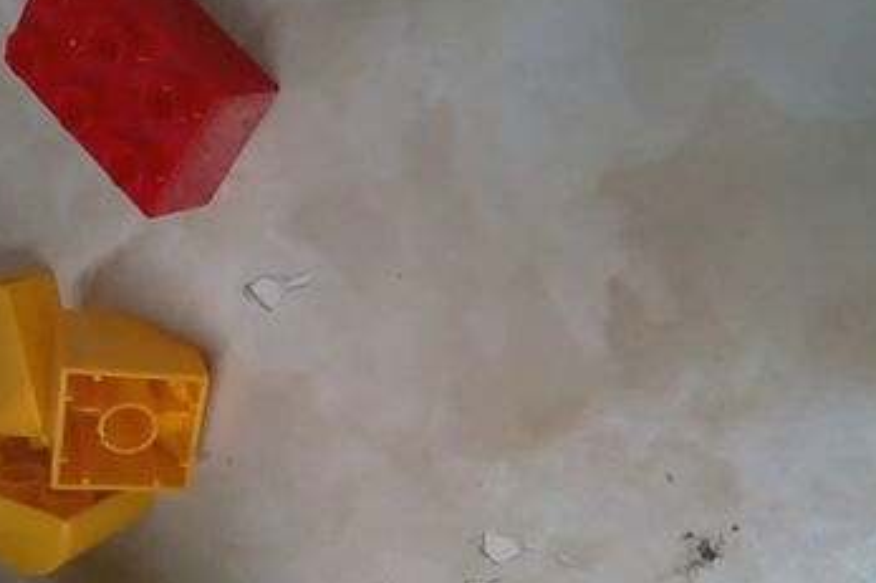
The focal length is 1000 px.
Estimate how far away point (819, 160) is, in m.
0.150
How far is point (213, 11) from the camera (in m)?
0.197
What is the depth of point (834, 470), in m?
0.164
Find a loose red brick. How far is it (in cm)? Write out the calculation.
Pixel: (140, 66)
Opposite edges: (65, 130), (198, 3)
Apparent size = √((198 − 65)² + (130 − 3)²) = 184 px
True size ≈ 3.6 cm
Depth = focal length × true size / apparent size = 1000 × 3.6 / 184 = 19.6 cm
